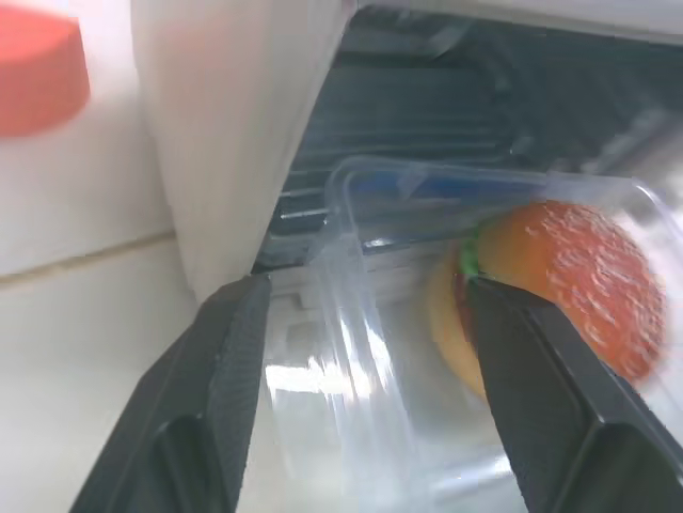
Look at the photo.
(1) The surface at <302, 119> or the surface at <43, 22>: which one is nearer the camera?
Solution: the surface at <302, 119>
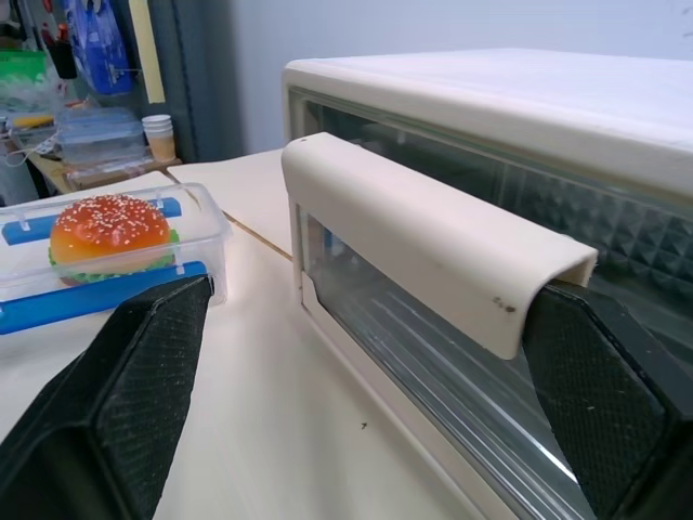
(2) The surface at <559, 125> or the surface at <343, 406>: which one is nearer the camera?
Solution: the surface at <559, 125>
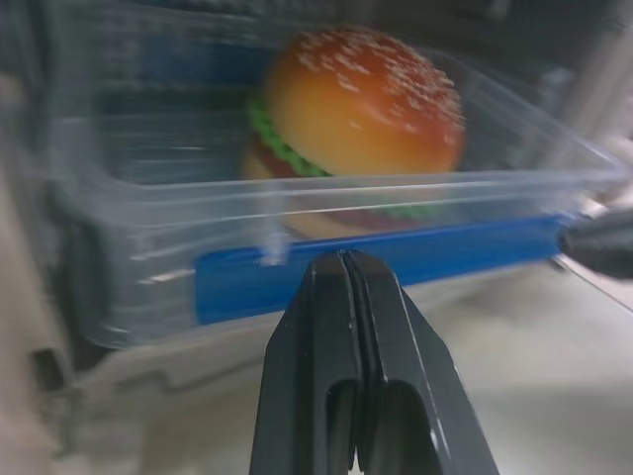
(3) The surface at <370, 339> or the surface at <191, 408>: which one is nearer the camera?
Solution: the surface at <370, 339>
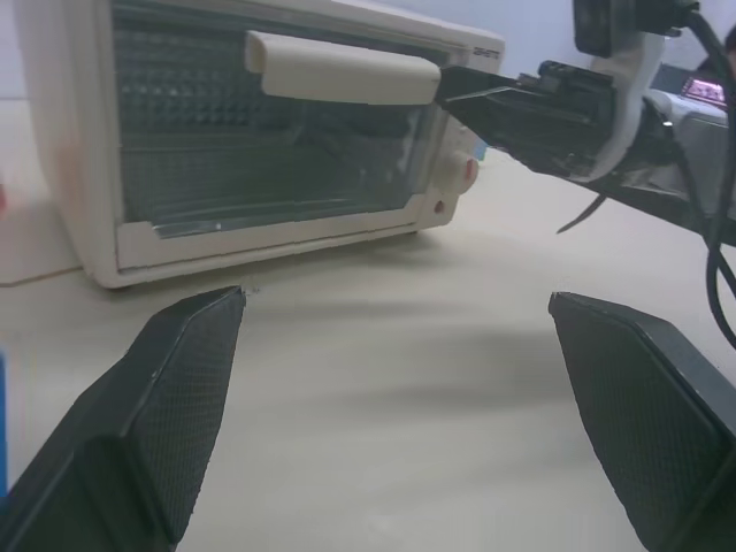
(4) The surface at <638, 35> or the surface at <178, 523>: which one is nearer the camera?
Solution: the surface at <178, 523>
